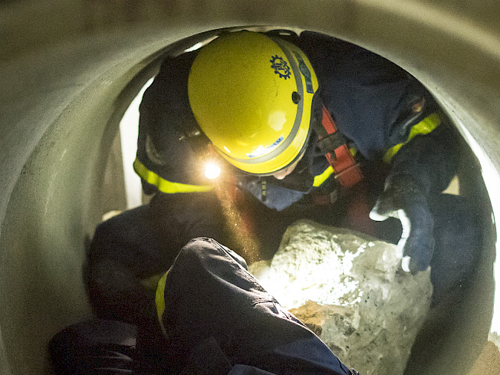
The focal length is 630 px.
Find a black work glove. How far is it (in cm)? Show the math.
Pixel: (411, 219)
Edges: (393, 178), (425, 268)
Size in pixels = sqrt((425 - 393)**2 + (268 - 178)**2) = 96 px
Physical size ~ 18.2 cm
Depth = focal length * physical size / size in pixels = 630 * 18.2 / 96 = 119.4 cm
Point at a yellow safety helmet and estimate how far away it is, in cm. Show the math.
Pixel: (252, 99)
Edges: (230, 33), (276, 171)
Size in pixels = sqrt((276 - 230)**2 + (171 - 33)**2) = 145 px
Physical size ~ 25.9 cm
Depth = focal length * physical size / size in pixels = 630 * 25.9 / 145 = 112.5 cm
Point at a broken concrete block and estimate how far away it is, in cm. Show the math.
Pixel: (350, 297)
Edges: (285, 233), (409, 353)
Size in pixels = sqrt((409 - 285)**2 + (353 - 233)**2) = 173 px
Physical size ~ 32.0 cm
Depth = focal length * physical size / size in pixels = 630 * 32.0 / 173 = 116.5 cm
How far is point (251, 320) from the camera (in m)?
0.913
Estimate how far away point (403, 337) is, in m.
1.192
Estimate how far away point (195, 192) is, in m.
1.361
